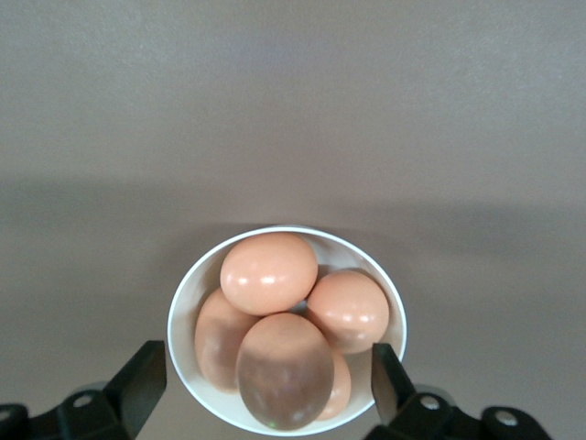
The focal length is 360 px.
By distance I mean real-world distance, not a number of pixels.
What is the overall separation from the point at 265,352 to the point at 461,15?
189mm

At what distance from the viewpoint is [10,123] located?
192 millimetres

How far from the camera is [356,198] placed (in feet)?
0.659

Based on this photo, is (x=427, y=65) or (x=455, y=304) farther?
(x=455, y=304)

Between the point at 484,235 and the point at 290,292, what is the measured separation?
12.1 centimetres

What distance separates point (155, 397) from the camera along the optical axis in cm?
13.9

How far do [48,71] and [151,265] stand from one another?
0.386ft

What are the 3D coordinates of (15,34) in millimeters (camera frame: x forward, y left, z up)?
(181, 144, 96)

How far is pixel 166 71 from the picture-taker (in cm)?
18.5

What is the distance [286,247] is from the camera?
0.174 metres

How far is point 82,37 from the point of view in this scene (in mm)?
181

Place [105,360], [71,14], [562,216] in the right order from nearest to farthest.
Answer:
[71,14] < [562,216] < [105,360]

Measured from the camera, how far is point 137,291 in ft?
0.711

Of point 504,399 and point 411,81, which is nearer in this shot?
point 411,81

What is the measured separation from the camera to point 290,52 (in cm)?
18.2

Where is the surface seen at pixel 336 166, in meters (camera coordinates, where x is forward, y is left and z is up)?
(0.196, -0.023, 0.030)

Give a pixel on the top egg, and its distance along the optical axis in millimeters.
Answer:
(283, 369), 148 millimeters

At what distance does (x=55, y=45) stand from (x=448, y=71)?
0.204 meters
